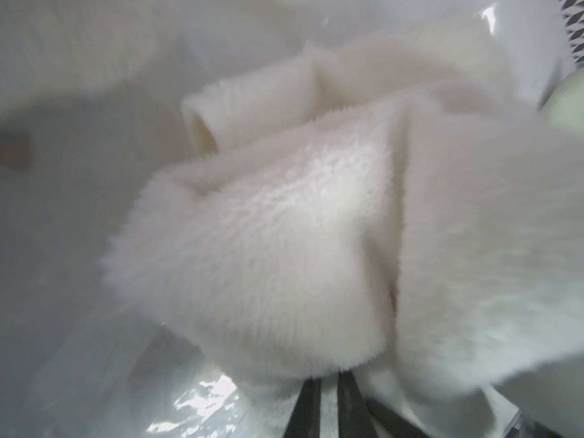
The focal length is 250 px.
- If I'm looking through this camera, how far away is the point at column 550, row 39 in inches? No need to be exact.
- Around 15 inches.
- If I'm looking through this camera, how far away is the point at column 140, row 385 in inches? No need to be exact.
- Around 4 inches.
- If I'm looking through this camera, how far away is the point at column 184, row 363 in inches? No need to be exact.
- Around 4 inches.
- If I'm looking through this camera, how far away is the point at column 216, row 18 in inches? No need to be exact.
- Around 4 inches.
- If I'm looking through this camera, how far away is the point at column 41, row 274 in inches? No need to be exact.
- Around 3 inches.
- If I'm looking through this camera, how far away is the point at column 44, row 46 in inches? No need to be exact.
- Around 3 inches.
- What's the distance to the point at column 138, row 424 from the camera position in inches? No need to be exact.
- That's 4 inches.
